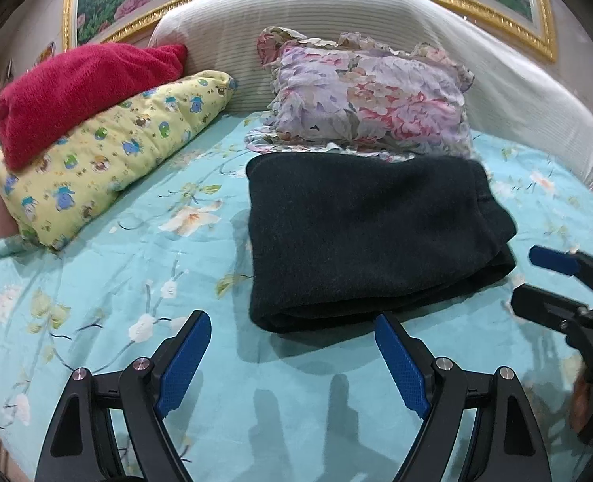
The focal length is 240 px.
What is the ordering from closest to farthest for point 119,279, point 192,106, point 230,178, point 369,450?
point 369,450 → point 119,279 → point 230,178 → point 192,106

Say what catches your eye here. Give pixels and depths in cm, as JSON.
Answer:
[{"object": "black pants", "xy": [369, 239], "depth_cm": 16.8}, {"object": "floral pillow", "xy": [373, 100], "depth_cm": 34.1}, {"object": "bed", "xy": [112, 282], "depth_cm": 18.3}]

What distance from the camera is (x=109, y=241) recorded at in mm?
227

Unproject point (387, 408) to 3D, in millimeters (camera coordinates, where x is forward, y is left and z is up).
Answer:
(116, -57, -103)

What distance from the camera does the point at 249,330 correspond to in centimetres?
16.1

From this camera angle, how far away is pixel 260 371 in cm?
13.9

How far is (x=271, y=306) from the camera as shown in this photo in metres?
0.129

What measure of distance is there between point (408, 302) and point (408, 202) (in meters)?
0.081

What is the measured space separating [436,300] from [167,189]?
1.161ft

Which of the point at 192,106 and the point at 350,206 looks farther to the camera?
the point at 192,106

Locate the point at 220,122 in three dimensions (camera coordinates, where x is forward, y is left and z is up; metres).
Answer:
(0.472, 0.166, 0.259)

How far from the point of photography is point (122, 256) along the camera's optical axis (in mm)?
210

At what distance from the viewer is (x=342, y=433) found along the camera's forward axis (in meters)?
0.107

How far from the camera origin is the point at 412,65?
32.2cm

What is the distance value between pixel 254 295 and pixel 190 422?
0.306 ft

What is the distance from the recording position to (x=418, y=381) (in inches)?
2.53

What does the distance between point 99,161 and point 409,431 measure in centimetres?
44.5

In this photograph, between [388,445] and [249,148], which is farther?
[249,148]
